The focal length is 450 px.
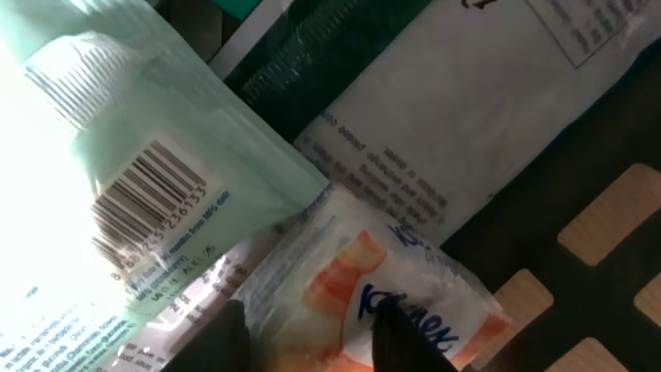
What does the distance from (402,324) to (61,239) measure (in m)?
0.064

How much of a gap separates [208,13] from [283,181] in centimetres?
3.6

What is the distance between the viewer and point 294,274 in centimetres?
8.6

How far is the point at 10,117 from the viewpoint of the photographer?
74 mm

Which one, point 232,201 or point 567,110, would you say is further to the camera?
point 567,110

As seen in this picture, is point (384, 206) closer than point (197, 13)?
No

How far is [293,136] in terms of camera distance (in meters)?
0.099

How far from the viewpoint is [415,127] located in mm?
103

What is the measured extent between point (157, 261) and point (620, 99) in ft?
0.369

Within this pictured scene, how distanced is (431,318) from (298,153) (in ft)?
0.135

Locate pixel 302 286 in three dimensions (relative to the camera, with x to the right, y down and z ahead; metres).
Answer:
(-0.005, 0.018, 0.083)

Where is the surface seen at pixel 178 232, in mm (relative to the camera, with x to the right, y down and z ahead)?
(-29, 9, 85)

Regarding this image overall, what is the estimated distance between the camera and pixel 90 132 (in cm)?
7.7

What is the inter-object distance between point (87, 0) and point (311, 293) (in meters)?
0.065

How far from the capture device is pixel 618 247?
104 millimetres

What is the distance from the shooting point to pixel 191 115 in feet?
0.270

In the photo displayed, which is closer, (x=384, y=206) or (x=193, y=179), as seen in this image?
(x=193, y=179)

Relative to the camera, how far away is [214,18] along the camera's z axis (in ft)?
0.282

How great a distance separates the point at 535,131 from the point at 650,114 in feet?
0.091

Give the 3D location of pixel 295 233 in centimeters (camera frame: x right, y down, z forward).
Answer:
(-0.7, 1.0, 9.4)

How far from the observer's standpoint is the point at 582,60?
10.4 cm
